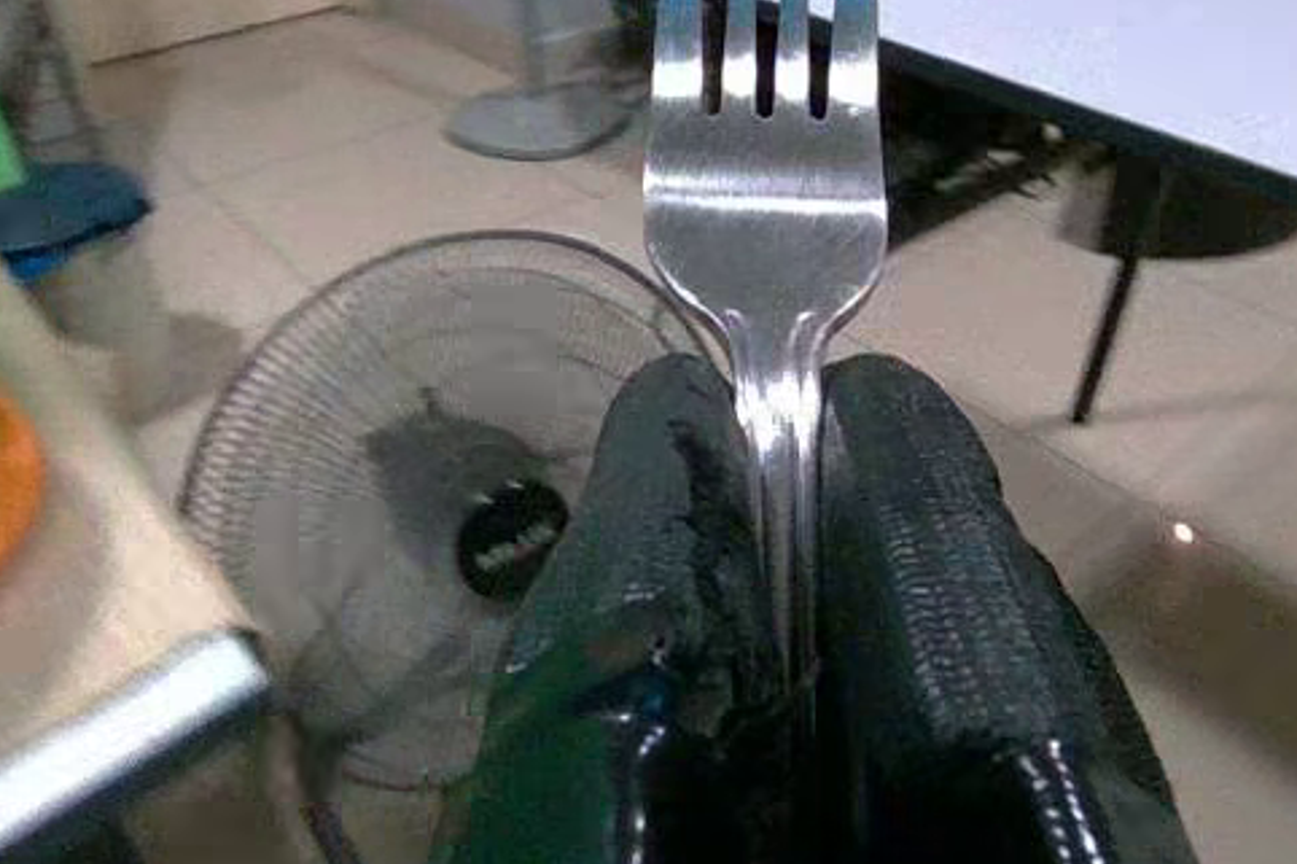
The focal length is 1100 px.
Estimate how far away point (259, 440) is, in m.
0.757
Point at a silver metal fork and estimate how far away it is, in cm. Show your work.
Location: (768, 219)
Endpoints: (647, 223), (886, 223)
Size in pixels = 886 − 647 = 239 px
Actual size ≈ 2.4 cm
Depth = focal length × actual size ÷ size in pixels = 1100 × 2.4 ÷ 239 = 11.0 cm
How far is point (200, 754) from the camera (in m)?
0.286
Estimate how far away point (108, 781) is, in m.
0.272
